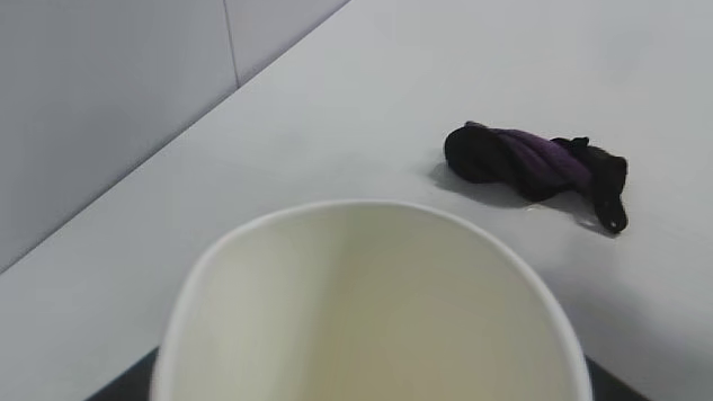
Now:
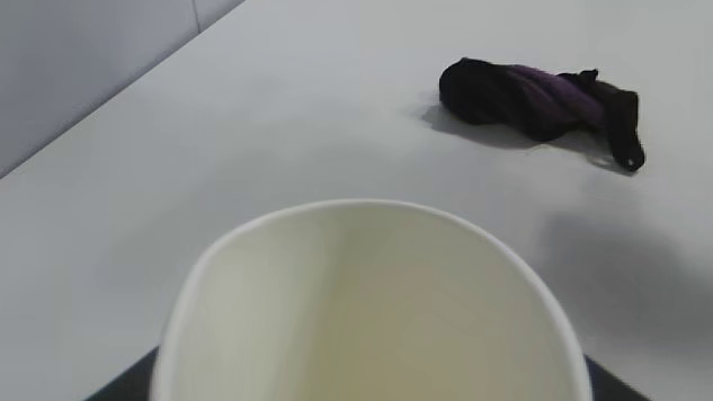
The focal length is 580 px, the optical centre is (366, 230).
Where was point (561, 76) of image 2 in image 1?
[554, 140]
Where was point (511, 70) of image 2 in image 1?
[509, 134]
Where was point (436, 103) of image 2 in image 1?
[441, 161]
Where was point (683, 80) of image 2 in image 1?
[675, 143]
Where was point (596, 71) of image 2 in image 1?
[587, 138]
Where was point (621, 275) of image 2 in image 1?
[593, 330]
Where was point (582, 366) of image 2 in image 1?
on the gripper
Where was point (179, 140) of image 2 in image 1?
[214, 189]
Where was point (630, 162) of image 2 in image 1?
[613, 224]
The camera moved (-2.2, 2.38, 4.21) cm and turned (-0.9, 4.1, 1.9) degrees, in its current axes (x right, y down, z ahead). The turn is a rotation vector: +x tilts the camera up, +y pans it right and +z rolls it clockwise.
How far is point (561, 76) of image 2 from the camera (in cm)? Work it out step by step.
Match in image 1: (554, 140)
Lens distortion: small
Without the rotation = (554, 140) rotated by (0.9, -4.1, -1.9) degrees = (506, 127)
Shift in x = 506 − 561 = -55 px
Pixels from centre = 506 − 366 = 140 px
Depth = (focal length × move right − pixels from centre × move ahead) ÷ shift = (580 × (-2.2) − 140 × 4.21) ÷ (-55) = (-1276 − 589.4) ÷ (-55) = -1865.4 ÷ (-55) = 33.9 cm
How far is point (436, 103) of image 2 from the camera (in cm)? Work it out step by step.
Match in image 1: (441, 161)
Lens distortion: small
Without the rotation = (441, 161) rotated by (0.9, -4.1, -1.9) degrees = (397, 150)
Shift in y = 150 − 103 = 47 px
Pixels from centre = 150 − 230 = -80 px
Depth = (focal length × move down − pixels from centre × move ahead) ÷ shift = (580 × 2.38 − (-80) × 4.21) ÷ 47 = (1380.4 − (-336.8)) ÷ 47 = 1717.2 ÷ 47 = 36.5 cm
